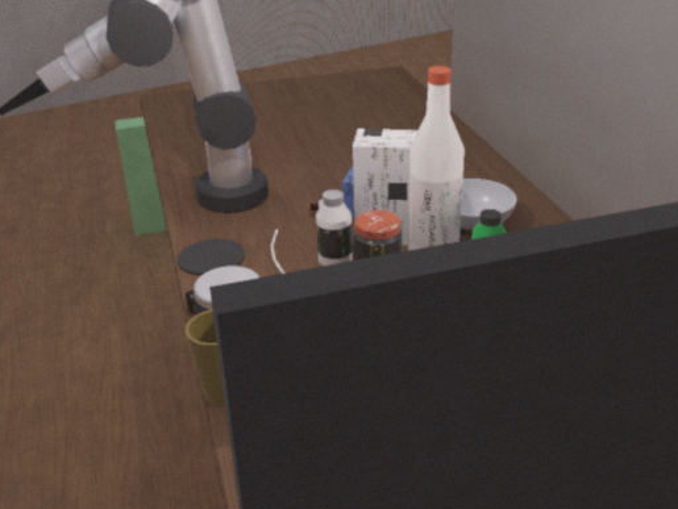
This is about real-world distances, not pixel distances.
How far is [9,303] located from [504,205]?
170.4 cm

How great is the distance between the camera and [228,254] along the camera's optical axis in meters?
1.254

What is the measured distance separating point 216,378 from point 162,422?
1.131m

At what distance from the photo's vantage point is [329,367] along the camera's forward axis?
0.340m

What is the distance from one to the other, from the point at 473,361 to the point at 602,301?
0.066m

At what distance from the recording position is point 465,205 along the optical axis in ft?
4.448

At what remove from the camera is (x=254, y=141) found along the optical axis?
163.3 cm

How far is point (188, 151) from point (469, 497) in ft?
4.212

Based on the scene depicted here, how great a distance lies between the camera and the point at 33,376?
7.113ft

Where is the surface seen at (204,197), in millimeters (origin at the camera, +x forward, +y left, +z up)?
(1375, 226, 96)

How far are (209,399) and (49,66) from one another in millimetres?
562

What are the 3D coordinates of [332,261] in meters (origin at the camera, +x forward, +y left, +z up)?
(1.213, 0.010, -0.010)

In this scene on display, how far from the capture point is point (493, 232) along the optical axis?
1132 millimetres

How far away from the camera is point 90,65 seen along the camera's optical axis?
3.966ft

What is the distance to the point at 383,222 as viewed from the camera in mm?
1123

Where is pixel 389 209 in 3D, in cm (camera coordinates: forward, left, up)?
(123.5, -7.7, 6.9)

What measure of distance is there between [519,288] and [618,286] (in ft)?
0.172

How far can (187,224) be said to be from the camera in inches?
53.07
